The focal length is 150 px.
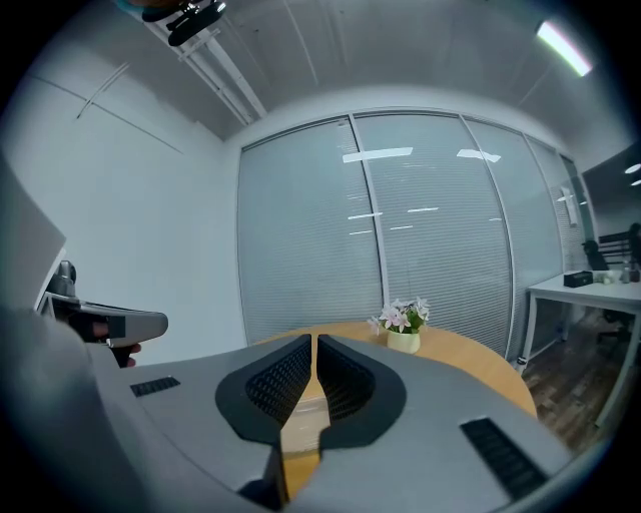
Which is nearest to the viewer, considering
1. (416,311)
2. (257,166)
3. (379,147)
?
(416,311)

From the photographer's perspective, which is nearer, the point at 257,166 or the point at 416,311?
the point at 416,311

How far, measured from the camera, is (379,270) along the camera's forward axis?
919 millimetres

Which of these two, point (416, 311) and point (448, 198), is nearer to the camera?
point (416, 311)

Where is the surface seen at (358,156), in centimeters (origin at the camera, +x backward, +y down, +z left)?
(-97.5, -75.0, -28.7)

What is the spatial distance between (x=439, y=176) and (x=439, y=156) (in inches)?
7.46

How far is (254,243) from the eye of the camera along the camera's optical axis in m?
1.11

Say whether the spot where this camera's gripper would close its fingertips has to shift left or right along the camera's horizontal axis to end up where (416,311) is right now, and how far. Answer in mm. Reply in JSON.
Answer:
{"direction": "right", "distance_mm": 351}

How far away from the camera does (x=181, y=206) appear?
862 mm

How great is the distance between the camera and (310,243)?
3.342 ft

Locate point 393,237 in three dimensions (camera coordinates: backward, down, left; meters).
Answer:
(-0.905, -0.132, -0.472)

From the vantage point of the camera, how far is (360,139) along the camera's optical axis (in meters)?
0.97

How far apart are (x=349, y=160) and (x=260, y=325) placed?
140.1cm

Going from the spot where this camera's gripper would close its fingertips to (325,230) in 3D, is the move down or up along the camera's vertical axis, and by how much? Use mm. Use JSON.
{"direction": "up", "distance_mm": 239}

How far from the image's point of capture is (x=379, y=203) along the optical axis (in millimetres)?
932

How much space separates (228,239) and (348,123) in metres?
1.39

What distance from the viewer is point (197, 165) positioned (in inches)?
38.44

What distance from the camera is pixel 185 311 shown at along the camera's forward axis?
0.82 m

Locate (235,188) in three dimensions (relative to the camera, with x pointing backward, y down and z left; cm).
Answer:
(-116.0, -61.0, 72.6)

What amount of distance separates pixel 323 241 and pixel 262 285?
54.5 centimetres

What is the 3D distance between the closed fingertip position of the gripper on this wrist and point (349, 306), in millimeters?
897

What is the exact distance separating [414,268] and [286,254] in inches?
33.54

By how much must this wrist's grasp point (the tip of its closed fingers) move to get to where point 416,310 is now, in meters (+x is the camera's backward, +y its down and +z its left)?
(-0.364, 0.130, -0.352)

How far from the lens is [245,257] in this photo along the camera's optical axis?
3.689 ft

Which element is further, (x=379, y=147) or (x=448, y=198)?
(x=379, y=147)

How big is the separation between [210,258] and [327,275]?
0.96 m

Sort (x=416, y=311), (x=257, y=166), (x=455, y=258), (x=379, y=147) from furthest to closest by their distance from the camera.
(x=257, y=166) > (x=379, y=147) > (x=455, y=258) > (x=416, y=311)
